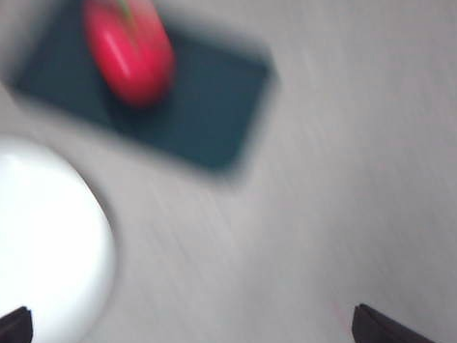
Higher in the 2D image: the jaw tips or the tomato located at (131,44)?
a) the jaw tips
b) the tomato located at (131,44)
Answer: b)
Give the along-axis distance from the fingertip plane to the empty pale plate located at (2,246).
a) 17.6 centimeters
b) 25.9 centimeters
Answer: b)
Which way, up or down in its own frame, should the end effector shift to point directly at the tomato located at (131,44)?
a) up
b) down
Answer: a)
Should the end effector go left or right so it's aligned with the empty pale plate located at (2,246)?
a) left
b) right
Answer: a)
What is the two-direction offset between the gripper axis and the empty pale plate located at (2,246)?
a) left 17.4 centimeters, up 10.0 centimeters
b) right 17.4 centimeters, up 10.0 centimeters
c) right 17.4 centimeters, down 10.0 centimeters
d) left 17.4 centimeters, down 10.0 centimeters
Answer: d)
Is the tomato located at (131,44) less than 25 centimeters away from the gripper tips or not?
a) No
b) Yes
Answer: a)
